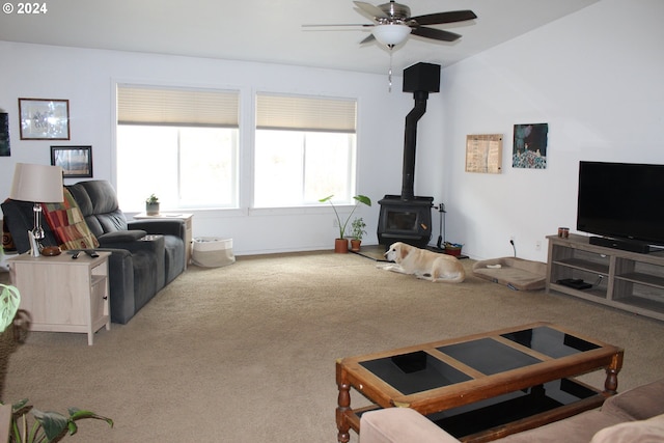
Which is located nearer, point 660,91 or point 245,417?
point 245,417

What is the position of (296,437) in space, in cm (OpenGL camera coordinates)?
(-17, -105, -252)

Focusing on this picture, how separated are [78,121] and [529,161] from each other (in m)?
5.15

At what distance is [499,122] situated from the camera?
6270mm

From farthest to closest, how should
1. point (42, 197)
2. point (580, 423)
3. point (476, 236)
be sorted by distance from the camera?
point (476, 236) > point (42, 197) > point (580, 423)

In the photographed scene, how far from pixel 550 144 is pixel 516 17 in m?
1.39

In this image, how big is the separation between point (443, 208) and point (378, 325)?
3528 mm

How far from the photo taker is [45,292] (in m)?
3.53

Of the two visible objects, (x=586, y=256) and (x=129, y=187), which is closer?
(x=586, y=256)

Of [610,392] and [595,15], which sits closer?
[610,392]

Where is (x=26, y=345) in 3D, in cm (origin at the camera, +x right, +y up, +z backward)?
(-211, -86, -356)

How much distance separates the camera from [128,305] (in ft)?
13.1

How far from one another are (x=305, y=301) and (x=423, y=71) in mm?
3804

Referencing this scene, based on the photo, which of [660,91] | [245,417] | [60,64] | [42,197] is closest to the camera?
[245,417]

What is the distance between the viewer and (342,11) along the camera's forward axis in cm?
501

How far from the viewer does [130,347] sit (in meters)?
3.57

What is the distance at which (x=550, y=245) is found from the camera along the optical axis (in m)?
5.14

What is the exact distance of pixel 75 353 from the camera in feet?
11.3

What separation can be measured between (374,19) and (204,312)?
2.68 m

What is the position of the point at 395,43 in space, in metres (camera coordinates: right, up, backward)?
(0.46, 1.28, -3.70)

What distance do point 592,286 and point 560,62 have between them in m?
2.35

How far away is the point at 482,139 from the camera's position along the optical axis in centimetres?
652

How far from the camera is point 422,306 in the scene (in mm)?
4648
